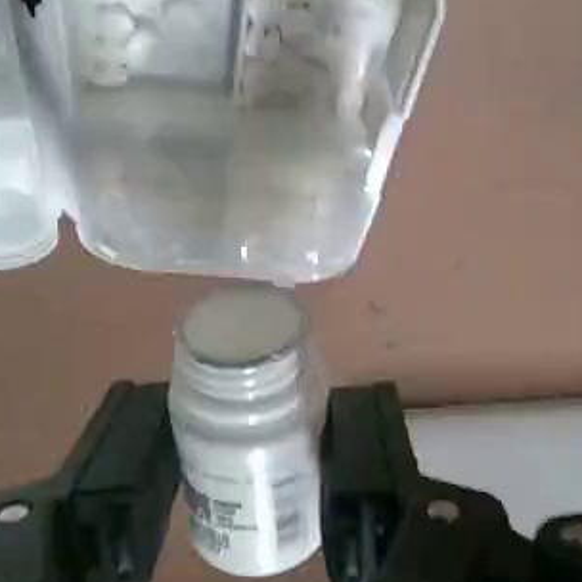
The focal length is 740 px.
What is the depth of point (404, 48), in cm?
14.9
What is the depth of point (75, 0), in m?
0.139
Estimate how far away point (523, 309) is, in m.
0.292
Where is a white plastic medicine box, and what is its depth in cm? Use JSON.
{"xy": [207, 83], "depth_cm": 16.0}
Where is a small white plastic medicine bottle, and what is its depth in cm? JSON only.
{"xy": [246, 397], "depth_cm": 12.0}
